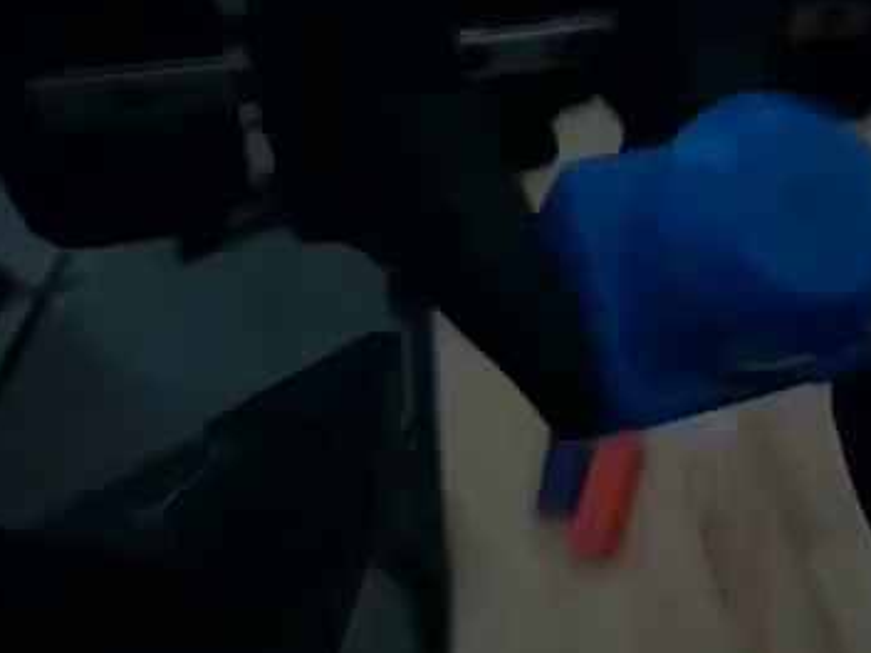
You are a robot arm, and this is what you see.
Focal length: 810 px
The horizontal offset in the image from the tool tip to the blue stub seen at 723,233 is 8 millimeters right.
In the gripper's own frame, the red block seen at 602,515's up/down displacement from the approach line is 258 millimeters down.
